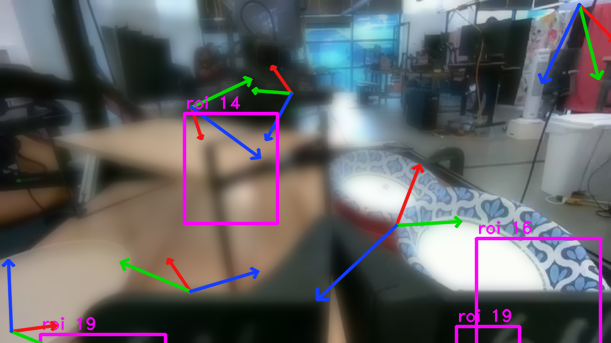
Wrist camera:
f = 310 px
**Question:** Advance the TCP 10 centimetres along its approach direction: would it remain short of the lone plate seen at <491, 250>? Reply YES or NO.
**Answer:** YES

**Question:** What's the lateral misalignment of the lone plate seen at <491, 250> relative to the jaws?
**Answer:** right: 20.7 centimetres

